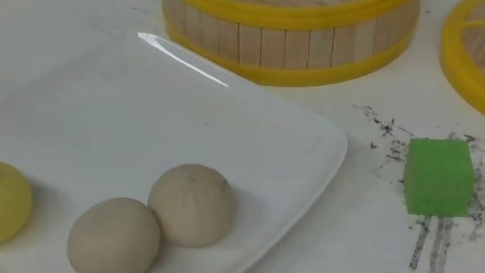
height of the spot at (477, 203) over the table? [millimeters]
0
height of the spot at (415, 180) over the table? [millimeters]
24
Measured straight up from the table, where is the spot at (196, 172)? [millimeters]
44
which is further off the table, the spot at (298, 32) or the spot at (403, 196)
spot at (298, 32)
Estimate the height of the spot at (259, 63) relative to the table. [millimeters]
18
